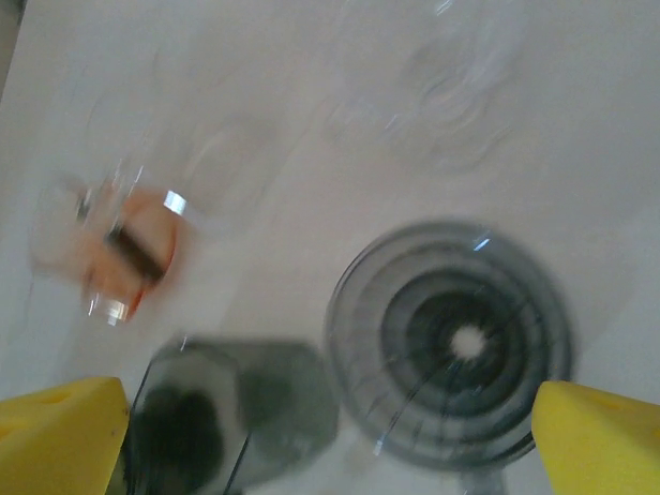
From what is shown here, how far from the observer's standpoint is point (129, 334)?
0.386m

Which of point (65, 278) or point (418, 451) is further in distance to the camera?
point (65, 278)

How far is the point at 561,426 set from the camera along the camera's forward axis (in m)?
0.083

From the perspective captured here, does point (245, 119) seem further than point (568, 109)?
Yes

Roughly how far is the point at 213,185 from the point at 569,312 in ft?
0.953

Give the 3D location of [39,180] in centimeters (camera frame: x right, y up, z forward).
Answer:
(-36.6, 8.4, 52.0)

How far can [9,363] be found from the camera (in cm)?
46.6

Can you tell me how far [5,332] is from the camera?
0.483m

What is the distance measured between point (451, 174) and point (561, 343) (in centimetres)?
14.5

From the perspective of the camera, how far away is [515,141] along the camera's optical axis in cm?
26.2

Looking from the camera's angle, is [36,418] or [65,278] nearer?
[36,418]

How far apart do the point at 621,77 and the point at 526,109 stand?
2.01 inches

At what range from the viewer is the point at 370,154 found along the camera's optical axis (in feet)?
1.011

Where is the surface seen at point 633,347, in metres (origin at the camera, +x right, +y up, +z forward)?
(0.154, -0.051, 0.214)

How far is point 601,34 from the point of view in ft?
0.828

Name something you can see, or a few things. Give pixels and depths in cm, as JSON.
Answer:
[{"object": "grey hexagonal cup", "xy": [239, 408], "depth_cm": 19.2}]

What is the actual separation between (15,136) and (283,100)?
454 millimetres

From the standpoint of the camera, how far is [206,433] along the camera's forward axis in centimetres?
19.8
